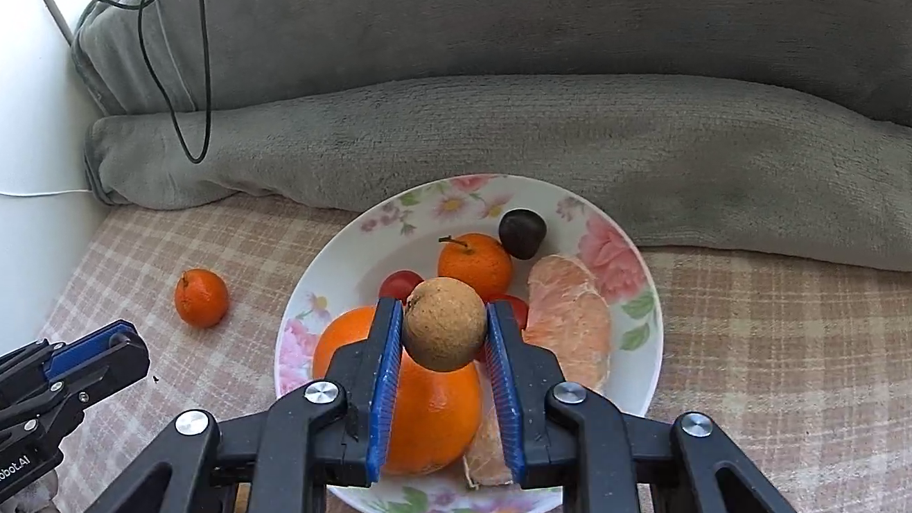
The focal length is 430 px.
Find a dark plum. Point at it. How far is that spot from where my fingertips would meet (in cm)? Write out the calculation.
Where the fingertips would meet: pixel (443, 321), depth ≈ 12.9 cm
Dark plum: pixel (521, 234), depth ≈ 20.1 cm
Ahead = object depth − fingertip depth = 20.1 − 12.9 = 7.2 cm
Right of the fingertips ≈ 3.8 cm
Down from the fingertips ≈ -2.2 cm
Straight-line distance = √(ahead² + right² + down²) = √(7.2² + 3.8² + (-2.2)²) = 8.4 cm
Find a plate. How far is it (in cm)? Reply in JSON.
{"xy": [634, 283], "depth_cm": 17.2}
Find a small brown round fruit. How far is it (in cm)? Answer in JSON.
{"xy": [445, 335], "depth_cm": 11.0}
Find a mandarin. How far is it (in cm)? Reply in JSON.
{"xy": [475, 262], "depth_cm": 19.7}
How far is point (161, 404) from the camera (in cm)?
22.2
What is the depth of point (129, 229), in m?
0.375
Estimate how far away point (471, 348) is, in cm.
11.2
